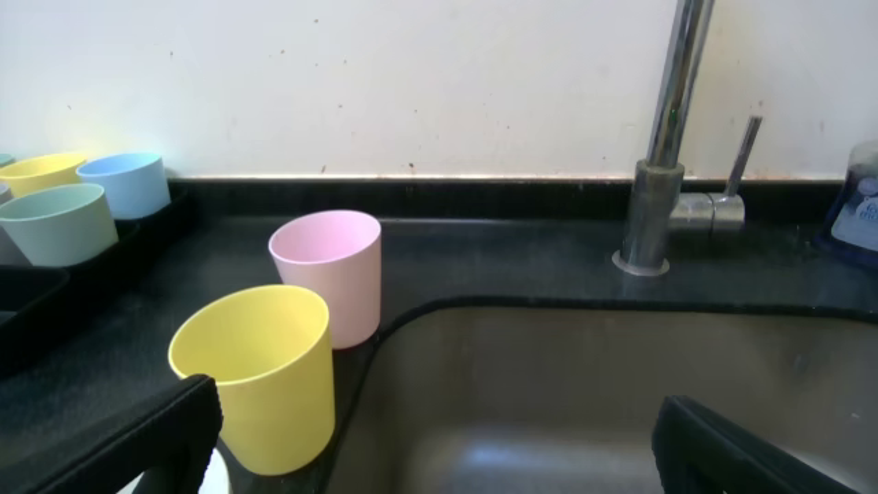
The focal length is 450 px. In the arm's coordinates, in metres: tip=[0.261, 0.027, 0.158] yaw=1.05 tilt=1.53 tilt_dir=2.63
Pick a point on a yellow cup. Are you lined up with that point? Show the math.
Yellow cup: pixel (254, 342)
Spot straight below the gripper: below the image
Gap right in the image: about -0.117 m
Gap up in the image: about 0.127 m
Image right, in the arm's axes = (cos(yaw), sin(yaw)) = (cos(1.05), sin(1.05)) = (0.498, 0.867)
Image up, in the arm's axes = (-sin(yaw), cos(yaw)) = (-0.867, 0.498)
Move = gap right * image right + gap up * image up = -0.117 * (0.498, 0.867) + 0.127 * (-0.867, 0.498) = (-0.168, -0.038) m
New position = tip + move = (0.261, 0.027) + (-0.168, -0.038) = (0.093, -0.011) m
Length of the move = sqrt((-0.168)^2 + (-0.038)^2) = 0.172 m
Lined up (within 0.02 m)? 0.172 >= 0.02, so no
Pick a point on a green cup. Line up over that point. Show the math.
Green cup: pixel (56, 221)
Spot straight below the gripper: below the image
Gap right in the image: about -0.314 m
Gap up in the image: about 0.244 m
Image right, in the arm's axes = (cos(yaw), sin(yaw)) = (cos(1.05), sin(1.05)) = (0.498, 0.867)
Image up, in the arm's axes = (-sin(yaw), cos(yaw)) = (-0.867, 0.498)
Move = gap right * image right + gap up * image up = -0.314 * (0.498, 0.867) + 0.244 * (-0.867, 0.498) = (-0.368, -0.151) m
New position = tip + move = (0.261, 0.027) + (-0.368, -0.151) = (-0.107, -0.124) m
Length of the move = sqrt((-0.368)^2 + (-0.151)^2) = 0.398 m
Lined up already (within 0.02 m)? 0.398 >= 0.02, so no
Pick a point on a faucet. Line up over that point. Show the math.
Faucet: pixel (666, 210)
Spot straight below the gripper: below the image
Gap right in the image: about 0.173 m
Gap up in the image: about 0.269 m
Image right, in the arm's axes = (cos(yaw), sin(yaw)) = (cos(1.05), sin(1.05)) = (0.498, 0.867)
Image up, in the arm's axes = (-sin(yaw), cos(yaw)) = (-0.867, 0.498)
Move = gap right * image right + gap up * image up = 0.173 * (0.498, 0.867) + 0.269 * (-0.867, 0.498) = (-0.147, 0.284) m
New position = tip + move = (0.261, 0.027) + (-0.147, 0.284) = (0.114, 0.311) m
Length of the move = sqrt((-0.147)^2 + 0.284^2) = 0.320 m
Lined up already (within 0.02 m)? 0.320 >= 0.02, so no
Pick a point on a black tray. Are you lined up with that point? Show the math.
Black tray: pixel (52, 297)
Spot straight below the gripper: below the image
Gap right in the image: about -0.304 m
Gap up in the image: about 0.199 m
Image right, in the arm's axes = (cos(yaw), sin(yaw)) = (cos(1.05), sin(1.05)) = (0.498, 0.867)
Image up, in the arm's axes = (-sin(yaw), cos(yaw)) = (-0.867, 0.498)
Move = gap right * image right + gap up * image up = -0.304 * (0.498, 0.867) + 0.199 * (-0.867, 0.498) = (-0.324, -0.164) m
New position = tip + move = (0.261, 0.027) + (-0.324, -0.164) = (-0.063, -0.137) m
Length of the move = sqrt((-0.324)^2 + (-0.164)^2) = 0.363 m
Lined up (within 0.02 m)? 0.363 >= 0.02, so no
